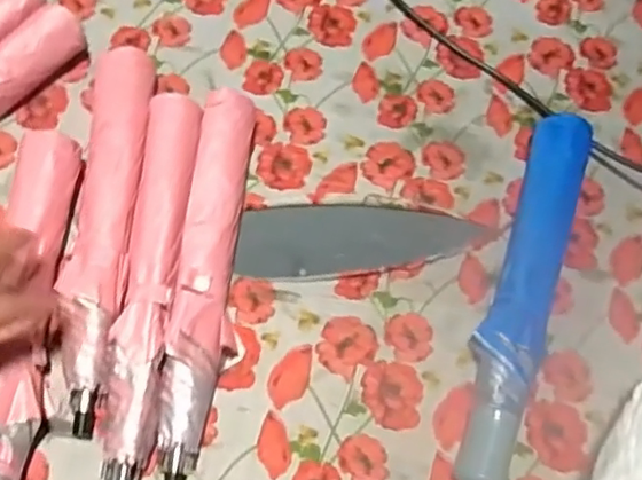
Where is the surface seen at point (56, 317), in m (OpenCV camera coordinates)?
(-0.209, 0.062, 0.531)

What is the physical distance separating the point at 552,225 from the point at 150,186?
0.35 metres

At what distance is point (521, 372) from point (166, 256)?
0.29 m

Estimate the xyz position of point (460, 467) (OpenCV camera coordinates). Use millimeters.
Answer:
(104, 171, 528)

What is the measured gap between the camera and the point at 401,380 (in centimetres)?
56.2

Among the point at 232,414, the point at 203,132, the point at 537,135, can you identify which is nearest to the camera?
the point at 232,414

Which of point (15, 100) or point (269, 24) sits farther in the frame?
point (269, 24)

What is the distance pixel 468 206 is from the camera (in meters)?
0.64

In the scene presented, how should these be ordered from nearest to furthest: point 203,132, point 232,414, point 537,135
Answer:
point 232,414
point 203,132
point 537,135

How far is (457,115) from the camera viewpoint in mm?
680

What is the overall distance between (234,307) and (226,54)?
26.3 centimetres

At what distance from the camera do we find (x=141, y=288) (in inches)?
20.71

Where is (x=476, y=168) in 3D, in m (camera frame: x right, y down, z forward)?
(0.147, -0.068, 0.664)

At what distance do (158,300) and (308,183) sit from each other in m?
0.18

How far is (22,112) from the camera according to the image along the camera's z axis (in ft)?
2.00

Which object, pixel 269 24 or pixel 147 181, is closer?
pixel 147 181

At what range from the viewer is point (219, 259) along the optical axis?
549 mm

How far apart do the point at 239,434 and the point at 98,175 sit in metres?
0.24

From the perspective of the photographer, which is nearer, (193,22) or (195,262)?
(195,262)

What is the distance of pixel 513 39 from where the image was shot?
731mm

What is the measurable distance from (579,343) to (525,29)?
1.116ft

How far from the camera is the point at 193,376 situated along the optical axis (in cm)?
50.5

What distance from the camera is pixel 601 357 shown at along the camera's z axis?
593mm
